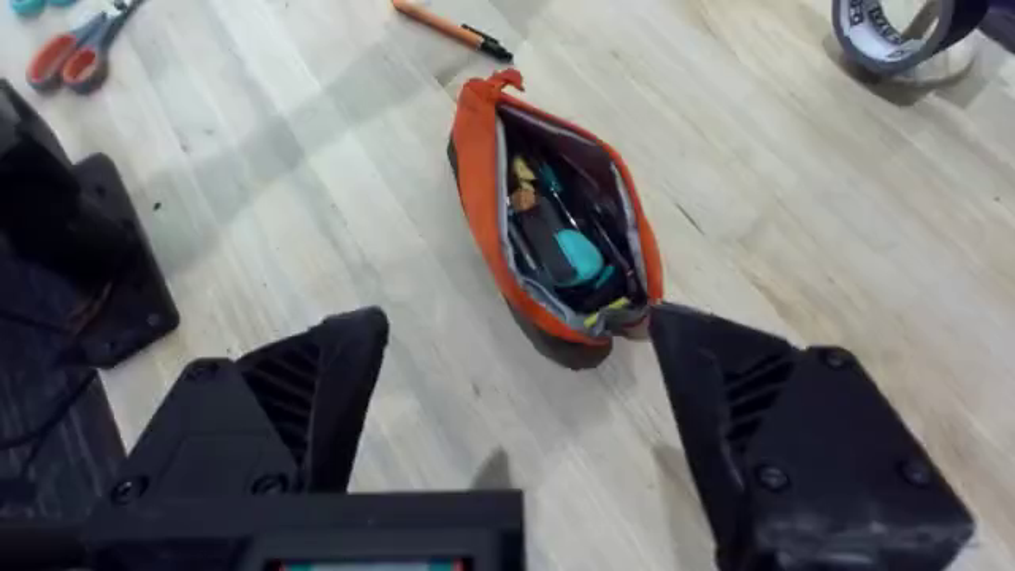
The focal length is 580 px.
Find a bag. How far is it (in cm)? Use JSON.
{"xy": [551, 205], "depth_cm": 43.1}
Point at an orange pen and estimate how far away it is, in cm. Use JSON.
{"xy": [463, 32], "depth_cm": 54.1}
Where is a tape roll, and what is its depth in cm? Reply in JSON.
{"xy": [890, 53], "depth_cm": 46.2}
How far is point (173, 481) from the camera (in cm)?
11.2
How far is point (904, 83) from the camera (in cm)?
48.3
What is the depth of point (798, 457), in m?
0.108
